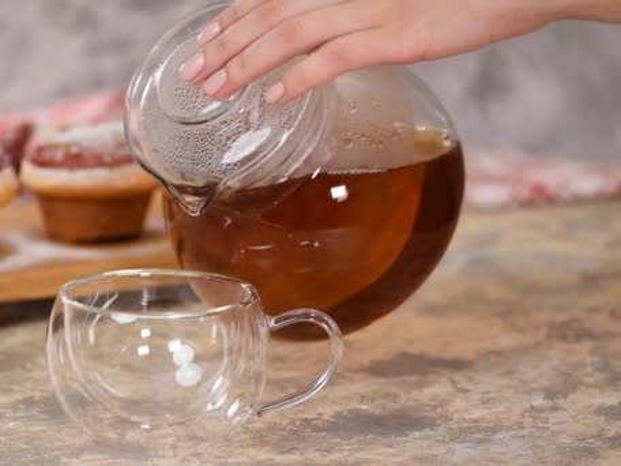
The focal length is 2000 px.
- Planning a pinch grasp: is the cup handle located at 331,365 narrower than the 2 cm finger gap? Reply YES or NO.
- NO.
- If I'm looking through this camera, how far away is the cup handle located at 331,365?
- Around 78.6 cm.
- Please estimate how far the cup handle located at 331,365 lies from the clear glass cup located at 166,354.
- Around 6.7 cm.
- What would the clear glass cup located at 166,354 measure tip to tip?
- Around 11.3 cm.
